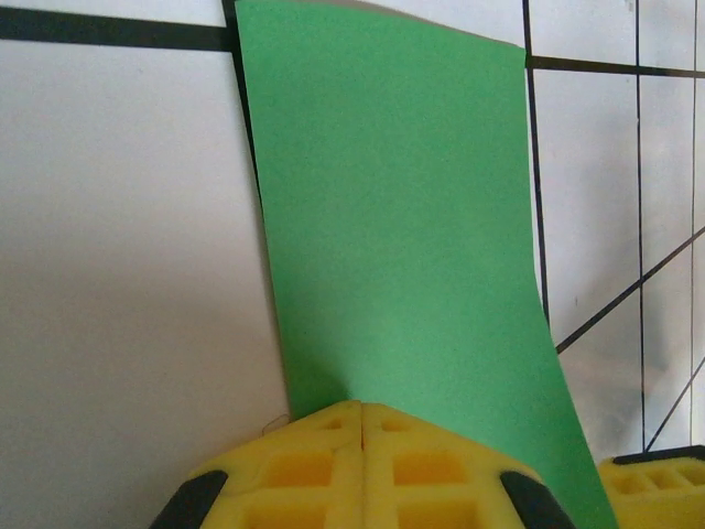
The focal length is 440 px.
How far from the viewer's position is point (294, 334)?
0.085m

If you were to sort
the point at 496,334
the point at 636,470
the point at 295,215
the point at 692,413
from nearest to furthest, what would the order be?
1. the point at 295,215
2. the point at 496,334
3. the point at 636,470
4. the point at 692,413

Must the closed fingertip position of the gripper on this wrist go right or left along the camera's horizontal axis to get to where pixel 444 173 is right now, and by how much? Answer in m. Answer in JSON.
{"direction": "right", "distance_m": 0.023}

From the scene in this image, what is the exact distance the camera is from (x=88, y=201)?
0.201ft

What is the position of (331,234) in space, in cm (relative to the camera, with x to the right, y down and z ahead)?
(-0.4, -0.7, 8.9)

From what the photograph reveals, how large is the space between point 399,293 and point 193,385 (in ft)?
0.165

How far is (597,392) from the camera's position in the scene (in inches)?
7.45

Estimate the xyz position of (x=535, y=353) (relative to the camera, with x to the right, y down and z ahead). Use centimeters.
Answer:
(6.3, 2.9, 14.7)

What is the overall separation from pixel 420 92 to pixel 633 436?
8.75 inches

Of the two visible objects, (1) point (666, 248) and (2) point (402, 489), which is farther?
(1) point (666, 248)

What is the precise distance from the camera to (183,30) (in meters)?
0.068

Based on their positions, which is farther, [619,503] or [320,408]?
[619,503]

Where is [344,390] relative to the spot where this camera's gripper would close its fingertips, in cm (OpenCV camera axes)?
(-0.3, -0.8, 0.0)

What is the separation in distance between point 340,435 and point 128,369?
0.036m

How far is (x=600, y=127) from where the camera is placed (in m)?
0.174

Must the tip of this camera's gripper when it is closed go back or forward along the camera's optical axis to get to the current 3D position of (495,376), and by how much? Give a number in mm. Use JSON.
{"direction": "forward", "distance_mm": 38}

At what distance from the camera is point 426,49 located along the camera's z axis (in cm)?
10.4

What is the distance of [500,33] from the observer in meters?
0.124

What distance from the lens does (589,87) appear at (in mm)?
165

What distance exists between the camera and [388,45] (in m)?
0.096

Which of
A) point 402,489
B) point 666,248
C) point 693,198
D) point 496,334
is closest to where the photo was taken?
point 402,489

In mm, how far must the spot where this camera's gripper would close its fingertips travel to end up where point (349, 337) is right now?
19

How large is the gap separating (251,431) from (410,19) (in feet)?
0.315

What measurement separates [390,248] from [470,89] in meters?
0.051

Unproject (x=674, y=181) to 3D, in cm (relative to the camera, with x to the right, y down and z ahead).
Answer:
(18.4, -4.9, 24.5)

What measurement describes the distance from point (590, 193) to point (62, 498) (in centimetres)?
18.6

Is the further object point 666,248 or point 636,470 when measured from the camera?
point 666,248
